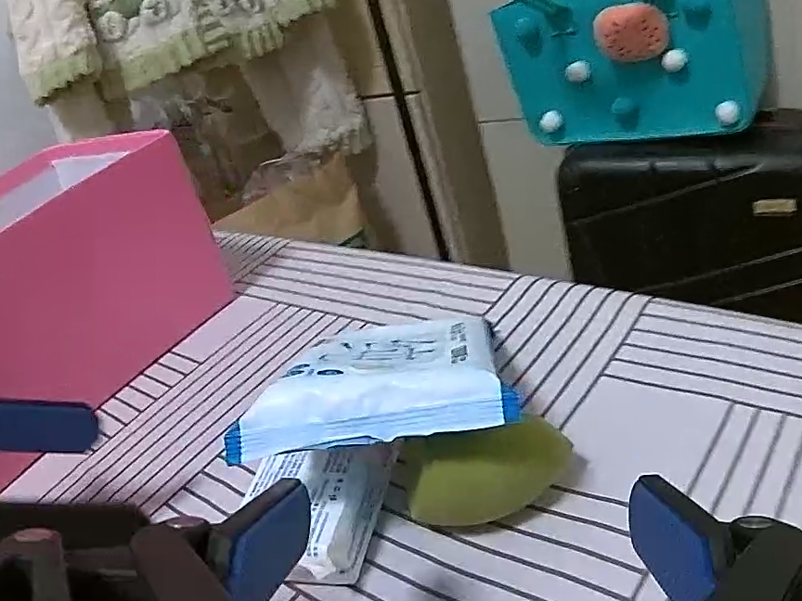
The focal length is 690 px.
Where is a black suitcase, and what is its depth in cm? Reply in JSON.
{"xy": [701, 210], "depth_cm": 79.0}
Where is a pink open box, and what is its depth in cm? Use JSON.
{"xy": [14, 285], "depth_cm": 28.6}
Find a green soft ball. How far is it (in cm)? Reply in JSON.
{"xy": [487, 467], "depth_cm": 20.6}
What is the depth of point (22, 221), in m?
0.283
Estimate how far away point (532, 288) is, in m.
0.341
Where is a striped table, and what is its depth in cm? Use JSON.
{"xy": [775, 426], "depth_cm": 22.9}
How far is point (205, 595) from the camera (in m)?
0.074
